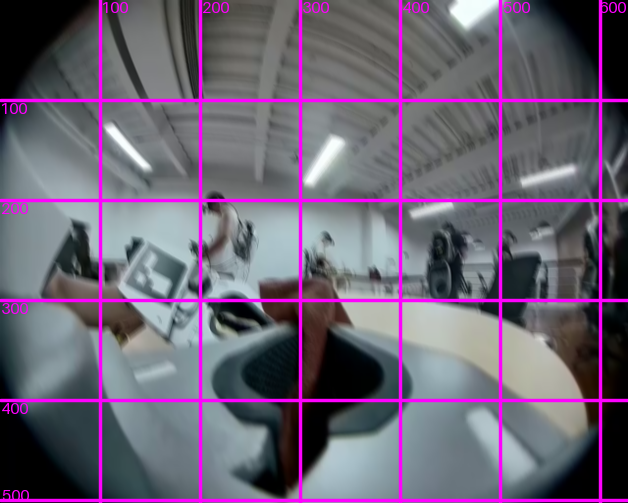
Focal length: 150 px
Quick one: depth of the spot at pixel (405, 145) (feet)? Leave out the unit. 6.8
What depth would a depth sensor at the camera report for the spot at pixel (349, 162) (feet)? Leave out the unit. 8.8
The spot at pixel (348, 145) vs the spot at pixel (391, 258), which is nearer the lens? spot at pixel (348, 145)
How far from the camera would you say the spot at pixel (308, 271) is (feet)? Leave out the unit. 10.0
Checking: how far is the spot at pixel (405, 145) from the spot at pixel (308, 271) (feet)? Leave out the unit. 10.1
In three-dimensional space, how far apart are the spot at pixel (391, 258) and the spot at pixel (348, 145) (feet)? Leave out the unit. 11.6
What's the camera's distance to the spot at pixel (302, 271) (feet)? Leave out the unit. 11.5
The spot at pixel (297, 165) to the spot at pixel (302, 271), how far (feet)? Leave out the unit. 8.0
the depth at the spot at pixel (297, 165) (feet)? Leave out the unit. 9.9
